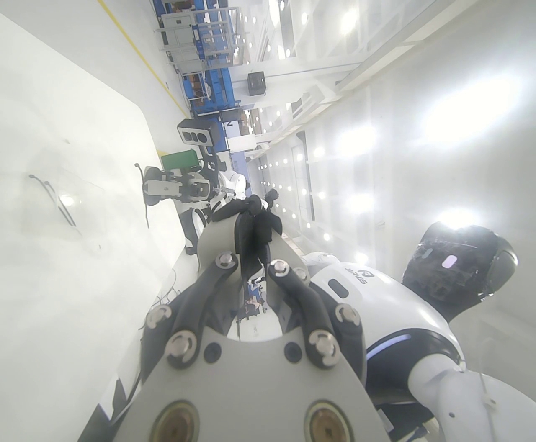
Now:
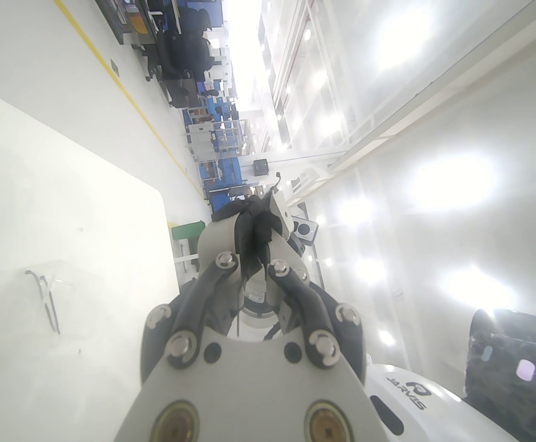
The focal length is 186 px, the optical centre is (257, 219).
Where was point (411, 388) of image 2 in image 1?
[360, 273]
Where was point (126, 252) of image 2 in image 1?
[119, 170]
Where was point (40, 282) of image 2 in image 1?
[46, 186]
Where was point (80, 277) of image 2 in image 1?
[81, 187]
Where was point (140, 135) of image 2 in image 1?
[102, 30]
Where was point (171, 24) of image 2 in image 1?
out of view
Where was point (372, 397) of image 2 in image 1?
[331, 280]
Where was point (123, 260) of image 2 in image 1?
[118, 177]
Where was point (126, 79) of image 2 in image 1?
out of view
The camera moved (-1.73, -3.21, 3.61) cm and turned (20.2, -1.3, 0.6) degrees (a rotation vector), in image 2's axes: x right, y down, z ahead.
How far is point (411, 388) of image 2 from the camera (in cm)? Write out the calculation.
Match in image 1: (360, 273)
Lens distortion: small
Corrected for the turn = (360, 273) rotated by (-20.2, 1.3, -0.6) degrees = (387, 356)
Shift in y = 356 − 388 = -32 px
Pixels from centre = 356 − 219 = 137 px
Depth = (focal length × move down − pixels from centre × move ahead) / shift = (186 × (-3.21) − 137 × 3.61) / (-32) = (-597.06 − 494.57) / (-32) = -1091.63 / (-32) = 34.1 cm
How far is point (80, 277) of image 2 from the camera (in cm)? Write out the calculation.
Match in image 1: (81, 187)
Lens distortion: small
Corrected for the turn = (81, 187) rotated by (-20.2, 1.3, -0.6) degrees = (88, 255)
Shift in y = 255 − 277 = -22 px
Pixels from centre = 255 − 219 = 36 px
Depth = (focal length × move down − pixels from centre × move ahead) / shift = (186 × (-3.21) − 36 × 3.61) / (-22) = (-597.06 − 129.96) / (-22) = -727.02 / (-22) = 33.0 cm
